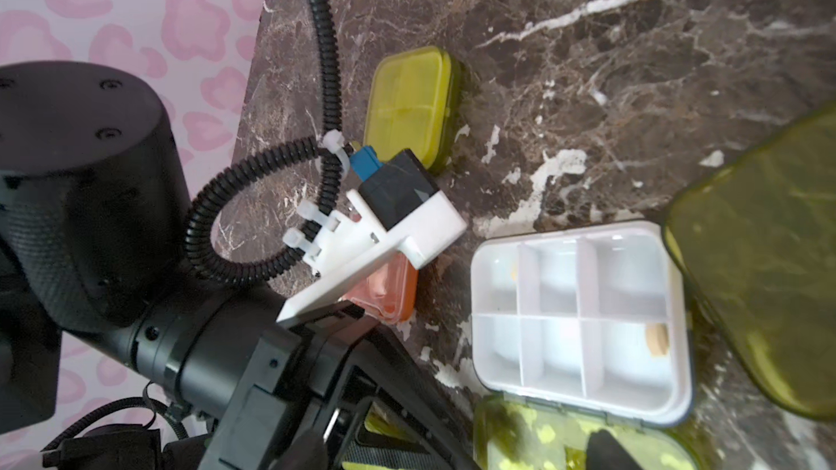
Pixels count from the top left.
If the photo were cut vertically halfway between the olive translucent lid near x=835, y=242 and the lime-lidded pillbox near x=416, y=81, would the lime-lidded pillbox be on the right or left piece?
Answer:
left
To approach the olive translucent lid from the side away from the lime-lidded pillbox, do I come in from the left or right, in the camera view?
Answer:
right
If I add a logo on one half, which half keeps it off the white pillbox tray near x=570, y=292, left or right?
Answer:
left
If I pad the canvas so the white pillbox tray near x=570, y=292 ends up centred, which side needs no padding, right or left?
Answer:
left
Using the usual image convention with the origin at the top-left corner, which has a greater row index: the olive translucent lid or the lime-lidded pillbox?
Answer:
the olive translucent lid
Which would a lidar pulse from the camera bounce back from sooner: the olive translucent lid or the lime-lidded pillbox?
Answer:
the olive translucent lid
